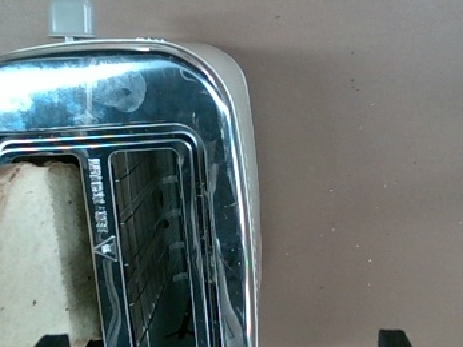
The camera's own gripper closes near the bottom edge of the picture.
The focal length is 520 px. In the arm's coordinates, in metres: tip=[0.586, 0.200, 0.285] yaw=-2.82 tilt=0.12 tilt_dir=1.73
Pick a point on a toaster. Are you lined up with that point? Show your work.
Toaster: pixel (147, 115)
Where the gripper would land: (244, 222)
Gap right in the image ~ -0.047 m
Gap up in the image ~ 0.059 m
Image right, in the arm's axes = (cos(yaw), sin(yaw)) = (cos(-2.82), sin(-2.82)) = (-0.949, -0.316)
Image up, in the arm's axes = (-sin(yaw), cos(yaw)) = (0.316, -0.949)
Move = gap right * image right + gap up * image up = -0.047 * (-0.949, -0.316) + 0.059 * (0.316, -0.949) = (0.063, -0.041) m
New position = tip + move = (0.586, 0.200) + (0.063, -0.041) = (0.649, 0.159) m
Length of the move = sqrt(0.063**2 + (-0.041)**2) = 0.075 m
Lined up (within 0.02 m)? 0.075 >= 0.02, so no
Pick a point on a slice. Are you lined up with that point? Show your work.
Slice: pixel (23, 286)
Where the gripper would land: (244, 222)
Gap right in the image ~ -0.107 m
Gap up in the image ~ -0.019 m
Image right, in the arm's axes = (cos(yaw), sin(yaw)) = (cos(-2.82), sin(-2.82)) = (-0.949, -0.316)
Image up, in the arm's axes = (-sin(yaw), cos(yaw)) = (0.316, -0.949)
Move = gap right * image right + gap up * image up = -0.107 * (-0.949, -0.316) + (-0.019) * (0.316, -0.949) = (0.096, 0.052) m
New position = tip + move = (0.586, 0.200) + (0.096, 0.052) = (0.682, 0.252) m
Length of the move = sqrt(0.096**2 + 0.052**2) = 0.109 m
Lined up (within 0.02 m)? 0.109 >= 0.02, so no
